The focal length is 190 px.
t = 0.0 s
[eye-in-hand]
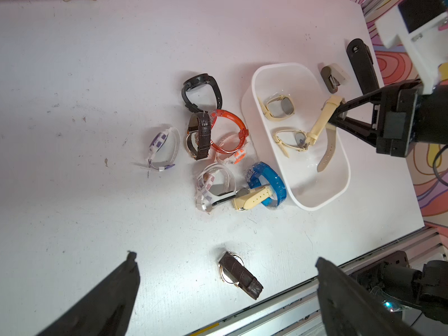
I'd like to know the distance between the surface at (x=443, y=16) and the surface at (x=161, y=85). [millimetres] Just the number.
337
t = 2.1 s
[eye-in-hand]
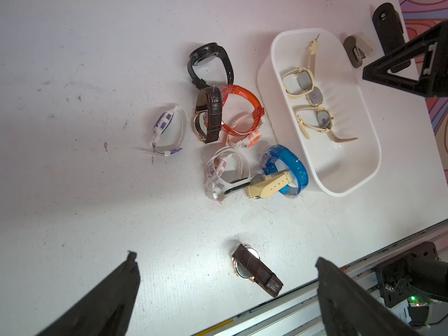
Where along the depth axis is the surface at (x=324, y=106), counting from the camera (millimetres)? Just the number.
373
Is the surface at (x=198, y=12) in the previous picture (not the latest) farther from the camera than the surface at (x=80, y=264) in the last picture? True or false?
True
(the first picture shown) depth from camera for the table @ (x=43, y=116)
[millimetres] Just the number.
242
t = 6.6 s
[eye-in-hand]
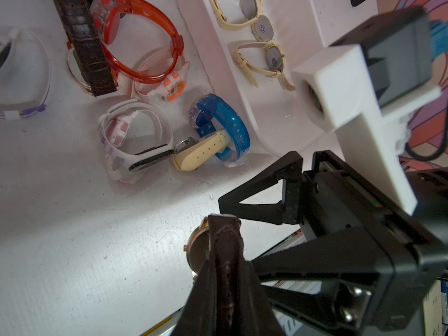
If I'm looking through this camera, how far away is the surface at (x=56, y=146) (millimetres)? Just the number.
166
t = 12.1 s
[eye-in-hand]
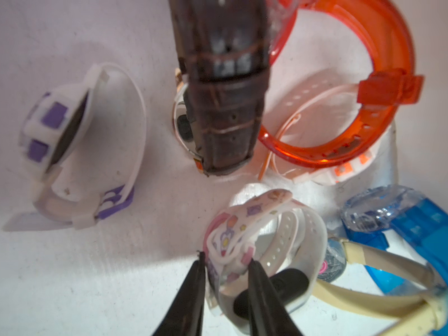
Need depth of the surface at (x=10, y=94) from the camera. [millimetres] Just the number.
83
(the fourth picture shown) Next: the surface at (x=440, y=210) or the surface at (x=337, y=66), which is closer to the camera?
surface at (x=440, y=210)
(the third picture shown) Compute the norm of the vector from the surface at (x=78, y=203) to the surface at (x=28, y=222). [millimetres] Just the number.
36
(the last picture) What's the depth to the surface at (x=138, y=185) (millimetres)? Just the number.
101
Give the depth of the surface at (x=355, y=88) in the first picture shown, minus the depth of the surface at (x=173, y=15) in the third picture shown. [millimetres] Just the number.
311
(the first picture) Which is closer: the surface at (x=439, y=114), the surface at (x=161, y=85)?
surface at (x=439, y=114)
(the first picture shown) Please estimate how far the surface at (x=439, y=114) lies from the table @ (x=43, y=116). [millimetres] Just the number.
456
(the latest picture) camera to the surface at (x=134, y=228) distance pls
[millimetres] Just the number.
106
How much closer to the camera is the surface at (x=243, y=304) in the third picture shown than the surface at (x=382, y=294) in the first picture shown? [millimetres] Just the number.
330
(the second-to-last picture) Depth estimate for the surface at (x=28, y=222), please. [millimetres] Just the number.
157
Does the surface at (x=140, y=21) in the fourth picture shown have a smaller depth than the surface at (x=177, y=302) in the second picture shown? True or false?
True
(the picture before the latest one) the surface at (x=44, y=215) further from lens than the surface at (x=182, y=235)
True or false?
False
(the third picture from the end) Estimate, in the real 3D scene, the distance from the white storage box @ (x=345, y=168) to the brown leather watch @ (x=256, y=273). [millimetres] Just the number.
266
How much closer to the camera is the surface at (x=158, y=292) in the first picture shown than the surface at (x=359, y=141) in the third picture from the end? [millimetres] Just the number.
91
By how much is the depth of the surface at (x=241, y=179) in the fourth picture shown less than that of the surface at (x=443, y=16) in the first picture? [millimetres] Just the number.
59
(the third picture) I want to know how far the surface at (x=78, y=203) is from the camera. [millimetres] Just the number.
173
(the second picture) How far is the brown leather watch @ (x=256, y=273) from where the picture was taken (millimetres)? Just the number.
225
